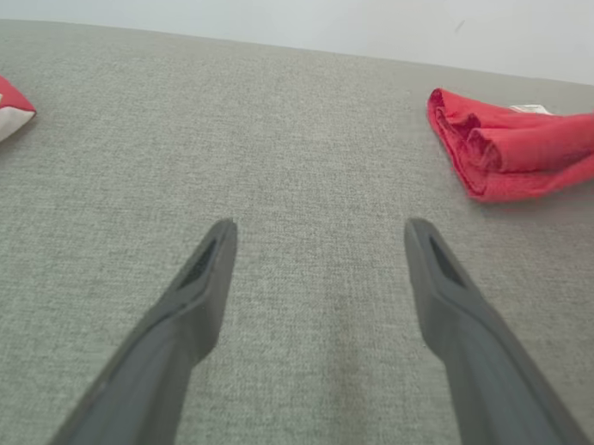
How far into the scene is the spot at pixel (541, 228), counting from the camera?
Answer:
Along the camera's viewing axis, the spot at pixel (541, 228) is 20.4 cm out.
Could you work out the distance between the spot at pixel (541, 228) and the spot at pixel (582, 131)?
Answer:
Going straight from the spot at pixel (541, 228) to the spot at pixel (582, 131) covers 5.0 cm.
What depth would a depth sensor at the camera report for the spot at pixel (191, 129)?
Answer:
The estimated depth of the spot at pixel (191, 129) from the camera is 24.0 cm.
